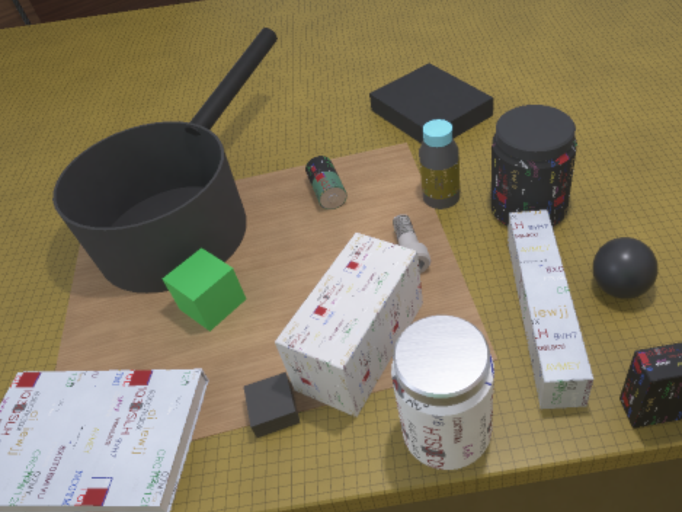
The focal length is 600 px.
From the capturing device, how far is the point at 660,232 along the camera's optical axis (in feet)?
1.929

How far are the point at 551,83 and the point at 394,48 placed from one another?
254 millimetres

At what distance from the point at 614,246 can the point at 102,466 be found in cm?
46.2

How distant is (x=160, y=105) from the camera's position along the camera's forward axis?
903 mm

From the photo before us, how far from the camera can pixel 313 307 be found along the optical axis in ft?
1.639

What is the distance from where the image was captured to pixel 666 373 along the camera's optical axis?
41.0 cm

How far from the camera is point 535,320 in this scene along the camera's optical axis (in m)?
0.492

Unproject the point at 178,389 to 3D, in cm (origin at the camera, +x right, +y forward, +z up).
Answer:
(-13.7, 53.7, -11.3)

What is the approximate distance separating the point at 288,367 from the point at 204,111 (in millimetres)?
328

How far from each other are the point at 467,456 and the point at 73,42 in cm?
99.3

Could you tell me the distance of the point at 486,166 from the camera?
2.294 ft

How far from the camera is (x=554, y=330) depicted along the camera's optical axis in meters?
0.482

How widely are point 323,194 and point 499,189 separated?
19.3cm

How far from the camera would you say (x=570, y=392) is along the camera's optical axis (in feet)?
1.519

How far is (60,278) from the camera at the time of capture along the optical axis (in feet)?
2.249

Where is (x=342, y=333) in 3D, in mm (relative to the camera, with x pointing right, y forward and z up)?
(2, 477, -61)

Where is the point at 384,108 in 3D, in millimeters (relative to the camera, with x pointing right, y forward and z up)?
(58, 778, 192)
